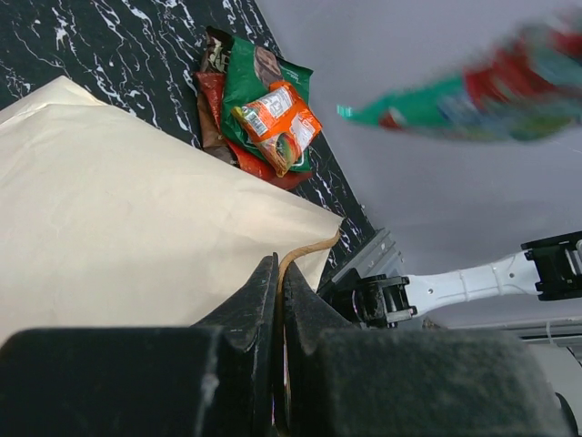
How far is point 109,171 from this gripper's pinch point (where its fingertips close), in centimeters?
19.7

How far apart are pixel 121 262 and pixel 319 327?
220 mm

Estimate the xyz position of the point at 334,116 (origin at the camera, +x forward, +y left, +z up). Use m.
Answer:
(0.821, -0.114, 0.242)

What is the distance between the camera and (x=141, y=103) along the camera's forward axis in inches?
19.96

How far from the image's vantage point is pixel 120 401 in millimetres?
29

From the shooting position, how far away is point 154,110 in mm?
518

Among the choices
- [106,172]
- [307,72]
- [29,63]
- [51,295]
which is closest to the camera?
[51,295]

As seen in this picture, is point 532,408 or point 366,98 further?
point 366,98

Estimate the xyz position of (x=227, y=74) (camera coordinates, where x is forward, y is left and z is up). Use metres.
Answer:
(0.574, 0.092, 0.237)

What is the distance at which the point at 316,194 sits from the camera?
72.1 centimetres

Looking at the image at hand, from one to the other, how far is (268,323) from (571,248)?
581 mm

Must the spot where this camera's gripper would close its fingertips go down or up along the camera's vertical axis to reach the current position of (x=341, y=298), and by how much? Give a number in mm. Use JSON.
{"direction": "down", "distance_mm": 112}

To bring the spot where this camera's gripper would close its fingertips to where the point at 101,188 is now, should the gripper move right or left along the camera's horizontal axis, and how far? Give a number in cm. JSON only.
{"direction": "left", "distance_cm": 13.8}

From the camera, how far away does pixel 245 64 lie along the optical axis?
1.918 feet

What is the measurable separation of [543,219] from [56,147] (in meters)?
0.761

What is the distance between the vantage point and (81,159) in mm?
274

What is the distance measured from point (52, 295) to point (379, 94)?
2.270ft

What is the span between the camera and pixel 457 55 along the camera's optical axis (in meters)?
0.631

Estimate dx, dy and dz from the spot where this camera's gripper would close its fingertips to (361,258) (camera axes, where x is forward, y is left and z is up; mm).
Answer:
(607, -165, -60)

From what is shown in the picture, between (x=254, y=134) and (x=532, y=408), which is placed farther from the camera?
(x=254, y=134)

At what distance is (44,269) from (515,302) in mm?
836

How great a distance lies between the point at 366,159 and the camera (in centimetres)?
81.6

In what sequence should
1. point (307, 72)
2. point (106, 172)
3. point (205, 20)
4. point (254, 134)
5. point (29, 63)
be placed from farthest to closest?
point (307, 72)
point (205, 20)
point (254, 134)
point (29, 63)
point (106, 172)

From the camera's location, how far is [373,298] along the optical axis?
55.1 cm

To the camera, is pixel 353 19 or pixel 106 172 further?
pixel 353 19

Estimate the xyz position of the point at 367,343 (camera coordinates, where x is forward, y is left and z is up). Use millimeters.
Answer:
(33, -8, -11)

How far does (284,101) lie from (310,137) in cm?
9.6
